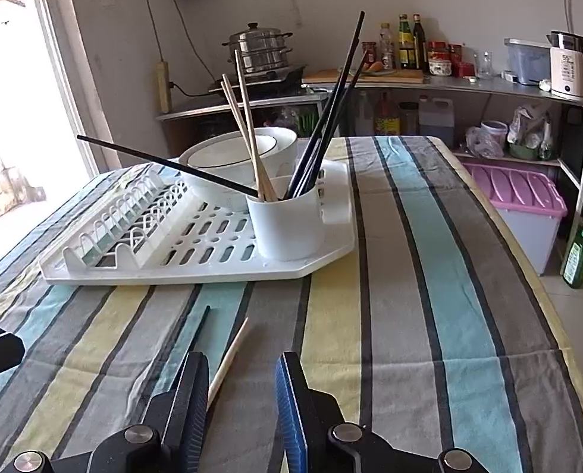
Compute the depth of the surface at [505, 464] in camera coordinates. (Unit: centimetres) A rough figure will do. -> Roughly 16 cm
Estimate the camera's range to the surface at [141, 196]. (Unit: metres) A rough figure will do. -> Roughly 0.54 m
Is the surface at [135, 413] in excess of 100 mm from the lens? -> Yes
